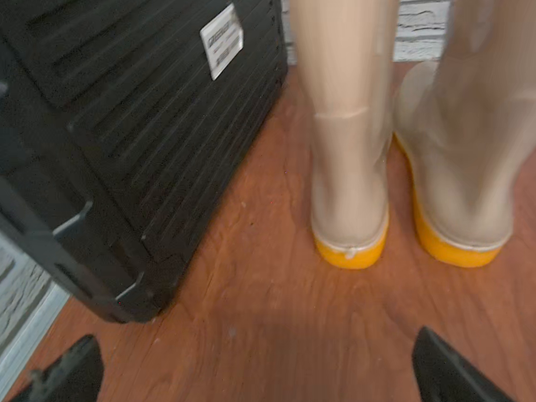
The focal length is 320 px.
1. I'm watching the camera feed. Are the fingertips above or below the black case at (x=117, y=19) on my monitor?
Below.
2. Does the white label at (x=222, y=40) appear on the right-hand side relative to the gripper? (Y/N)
N.
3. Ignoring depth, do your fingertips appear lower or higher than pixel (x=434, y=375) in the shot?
Higher.
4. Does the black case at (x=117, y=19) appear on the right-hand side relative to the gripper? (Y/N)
N.
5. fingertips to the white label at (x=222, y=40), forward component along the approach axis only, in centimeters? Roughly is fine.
23 cm.
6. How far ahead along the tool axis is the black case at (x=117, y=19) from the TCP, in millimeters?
123 mm.
